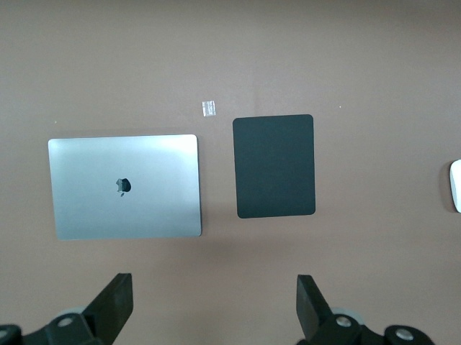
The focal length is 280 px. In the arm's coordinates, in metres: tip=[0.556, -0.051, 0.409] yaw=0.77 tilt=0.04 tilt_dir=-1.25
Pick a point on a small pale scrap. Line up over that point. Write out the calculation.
Small pale scrap: pixel (209, 106)
Spot straight below the gripper: (231, 181)
Error right in the image ~ -0.041 m
Error up in the image ~ 0.153 m
Image right, in the arm's axes = (cos(yaw), sin(yaw)) = (cos(0.77), sin(0.77)) = (0.718, 0.696)
Image up, in the arm's axes = (-sin(yaw), cos(yaw)) = (-0.696, 0.718)
Move = error right * image right + error up * image up = -0.041 * (0.718, 0.696) + 0.153 * (-0.696, 0.718) = (-0.136, 0.081) m
Goal = tip + move = (0.556, -0.051) + (-0.136, 0.081) = (0.420, 0.030) m
Distance to move = sqrt((-0.136)**2 + 0.081**2) = 0.158 m
Lined up already (within 0.02 m)? 0.158 >= 0.02, so no
